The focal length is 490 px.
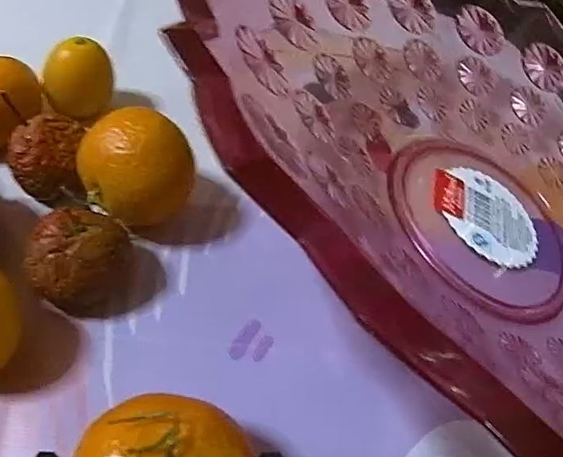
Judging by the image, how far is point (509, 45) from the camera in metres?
0.249

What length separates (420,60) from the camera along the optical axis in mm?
242

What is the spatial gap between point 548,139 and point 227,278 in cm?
20.2

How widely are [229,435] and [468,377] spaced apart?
5.3 centimetres

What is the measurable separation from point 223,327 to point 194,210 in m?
0.048

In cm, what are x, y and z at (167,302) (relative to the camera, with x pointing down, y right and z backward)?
(2.3, -3.6, -15.0)

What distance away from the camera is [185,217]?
0.566 ft

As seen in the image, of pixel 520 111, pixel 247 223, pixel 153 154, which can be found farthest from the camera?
pixel 520 111

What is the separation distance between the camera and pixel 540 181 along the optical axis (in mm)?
237

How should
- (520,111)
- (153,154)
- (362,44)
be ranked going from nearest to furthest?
(153,154)
(362,44)
(520,111)

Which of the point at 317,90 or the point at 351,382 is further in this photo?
the point at 317,90

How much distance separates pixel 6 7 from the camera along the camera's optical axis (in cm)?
26.2

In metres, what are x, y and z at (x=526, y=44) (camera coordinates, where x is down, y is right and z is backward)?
(-0.112, 0.147, -0.248)

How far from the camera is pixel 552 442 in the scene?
2.79 inches

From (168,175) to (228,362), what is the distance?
0.059 m

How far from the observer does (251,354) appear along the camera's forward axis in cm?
14.5

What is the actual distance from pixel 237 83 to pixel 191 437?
9.4 cm

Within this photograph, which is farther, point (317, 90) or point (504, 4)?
point (504, 4)

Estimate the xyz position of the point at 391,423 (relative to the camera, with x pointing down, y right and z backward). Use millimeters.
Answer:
(58, 36, -141)

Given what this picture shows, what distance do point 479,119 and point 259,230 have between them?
5.94 inches

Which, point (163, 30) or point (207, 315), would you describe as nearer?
point (163, 30)

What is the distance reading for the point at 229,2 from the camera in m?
0.161

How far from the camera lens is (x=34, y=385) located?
0.403 feet
